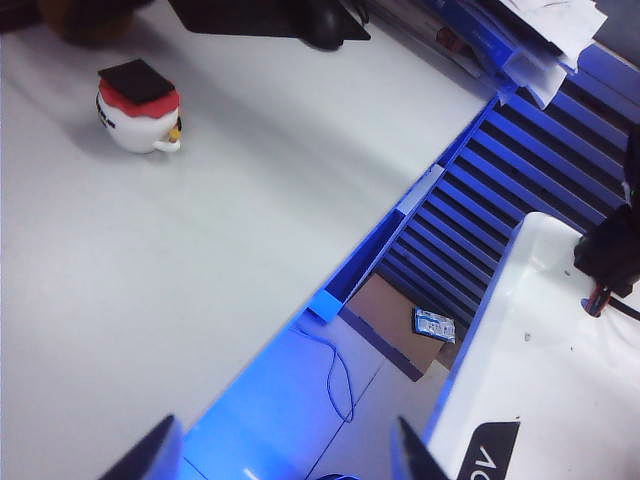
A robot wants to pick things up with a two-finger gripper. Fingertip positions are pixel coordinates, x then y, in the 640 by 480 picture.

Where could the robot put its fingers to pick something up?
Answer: [[75, 106], [199, 128]]

